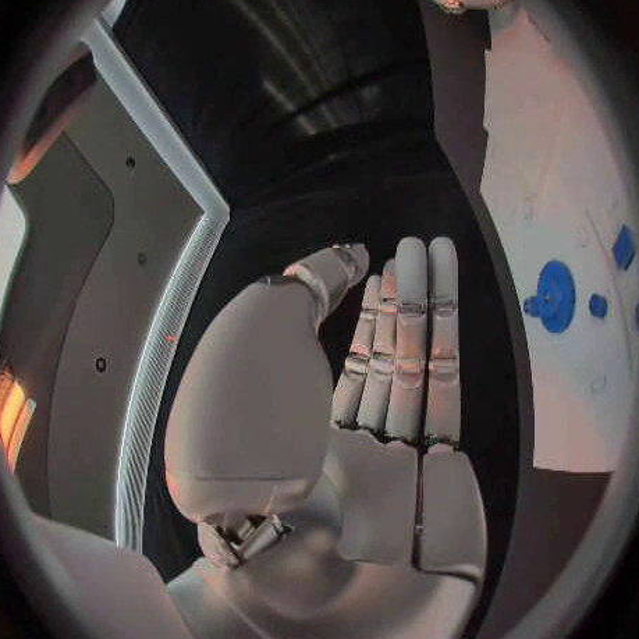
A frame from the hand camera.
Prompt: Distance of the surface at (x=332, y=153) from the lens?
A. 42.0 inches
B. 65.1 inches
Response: A

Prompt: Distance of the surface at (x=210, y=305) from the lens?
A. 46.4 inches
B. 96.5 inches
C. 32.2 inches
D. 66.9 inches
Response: A

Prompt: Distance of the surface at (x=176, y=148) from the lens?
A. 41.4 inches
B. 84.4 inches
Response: A

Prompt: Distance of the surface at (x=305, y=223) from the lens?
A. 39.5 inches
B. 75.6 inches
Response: A

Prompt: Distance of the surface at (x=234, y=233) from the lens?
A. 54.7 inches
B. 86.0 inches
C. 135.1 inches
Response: A

